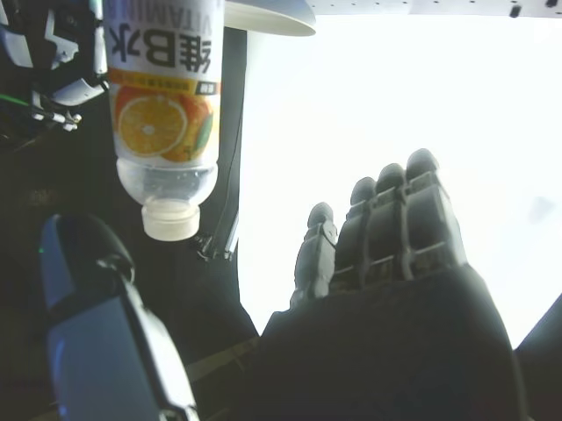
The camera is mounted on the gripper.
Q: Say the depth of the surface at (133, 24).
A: approximately 4.8 inches
